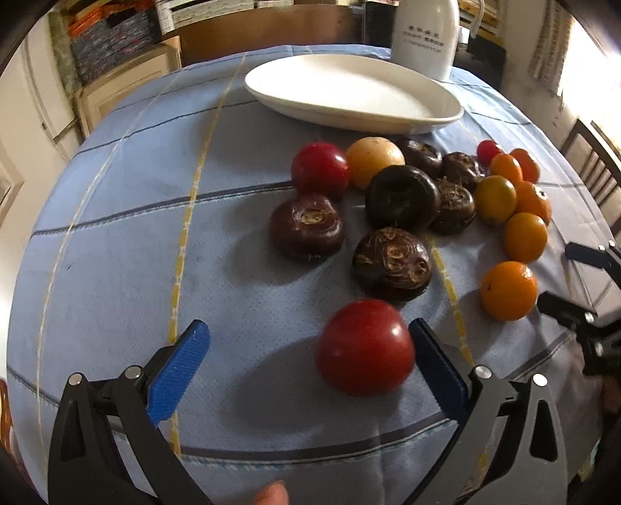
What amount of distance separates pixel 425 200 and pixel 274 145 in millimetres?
135

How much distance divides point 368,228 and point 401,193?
0.03 metres

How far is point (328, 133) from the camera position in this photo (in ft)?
0.66

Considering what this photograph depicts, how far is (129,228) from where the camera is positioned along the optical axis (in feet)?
0.49

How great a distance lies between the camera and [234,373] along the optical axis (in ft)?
0.34

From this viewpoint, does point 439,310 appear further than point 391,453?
Yes

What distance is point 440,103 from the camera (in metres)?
0.22

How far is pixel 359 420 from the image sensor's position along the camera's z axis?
0.09 meters

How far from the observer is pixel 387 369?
2.95 inches

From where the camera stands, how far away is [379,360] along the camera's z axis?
75 mm

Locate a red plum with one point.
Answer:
(366, 348)

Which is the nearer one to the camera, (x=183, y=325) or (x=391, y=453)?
(x=391, y=453)

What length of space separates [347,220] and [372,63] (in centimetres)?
31.9

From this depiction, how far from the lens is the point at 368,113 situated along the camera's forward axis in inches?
5.92

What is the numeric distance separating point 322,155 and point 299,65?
26.1 cm

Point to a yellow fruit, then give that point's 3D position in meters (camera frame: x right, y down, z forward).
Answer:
(375, 159), at (0.043, -0.061, 0.140)

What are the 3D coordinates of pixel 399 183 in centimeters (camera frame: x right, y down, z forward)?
(5.2, -4.1, 12.4)

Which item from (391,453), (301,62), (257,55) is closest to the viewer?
(391,453)

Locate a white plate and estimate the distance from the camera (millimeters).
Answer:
(353,93), 243 millimeters

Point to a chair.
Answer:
(594, 171)

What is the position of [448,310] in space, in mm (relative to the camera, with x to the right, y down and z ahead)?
(79, 30, 115)
